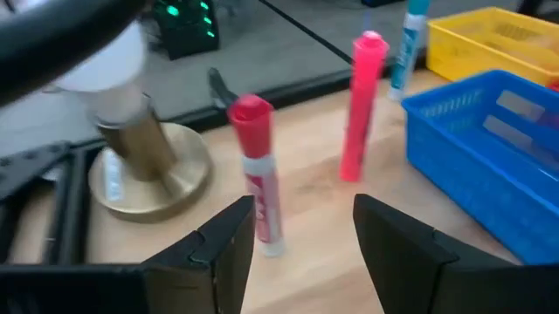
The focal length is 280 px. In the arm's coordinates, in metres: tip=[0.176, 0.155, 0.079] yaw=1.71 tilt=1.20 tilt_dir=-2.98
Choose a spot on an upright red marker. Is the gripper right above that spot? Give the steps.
Upright red marker: pixel (258, 174)
Where the gripper would land: (310, 306)
Error right in the picture ~ -0.022 m
Error up in the picture ~ 0.029 m
Picture right, in the arm's axes = (cos(yaw), sin(yaw)) = (cos(1.71), sin(1.71)) = (-0.139, 0.990)
Picture up, in the arm's axes = (-sin(yaw), cos(yaw)) = (-0.990, -0.139)
Move = error right * picture right + error up * picture up = -0.022 * (-0.139, 0.990) + 0.029 * (-0.990, -0.139) = (-0.026, -0.026) m
Target = tip + move = (0.176, 0.155) + (-0.026, -0.026) = (0.150, 0.129) m
Length of the move = sqrt((-0.026)**2 + (-0.026)**2) = 0.037 m
Lined up (within 0.02 m)? 0.037 >= 0.02, so no
